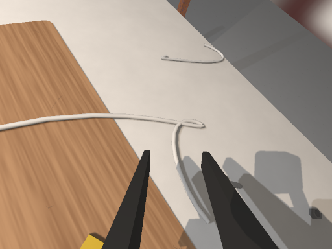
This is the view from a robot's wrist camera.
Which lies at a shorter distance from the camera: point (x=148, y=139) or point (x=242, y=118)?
point (x=148, y=139)
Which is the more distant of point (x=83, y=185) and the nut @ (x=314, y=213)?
nut @ (x=314, y=213)
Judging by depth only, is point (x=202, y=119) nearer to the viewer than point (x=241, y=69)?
Yes.
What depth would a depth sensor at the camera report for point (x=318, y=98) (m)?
2.086
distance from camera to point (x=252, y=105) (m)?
0.301
